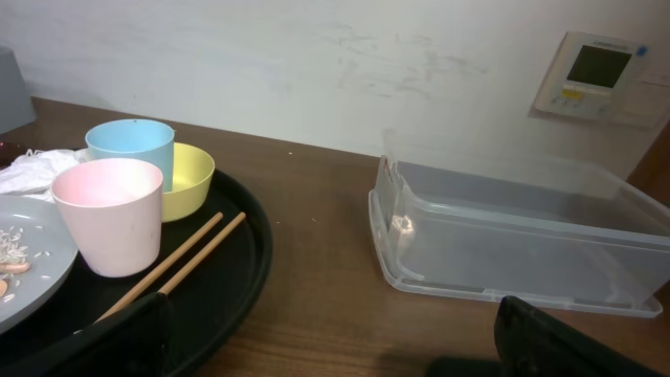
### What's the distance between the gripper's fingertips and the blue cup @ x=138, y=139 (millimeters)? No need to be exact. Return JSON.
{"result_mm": 346}

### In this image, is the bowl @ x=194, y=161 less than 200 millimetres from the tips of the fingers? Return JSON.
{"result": false}

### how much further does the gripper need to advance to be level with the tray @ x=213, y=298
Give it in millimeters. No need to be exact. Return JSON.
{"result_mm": 151}

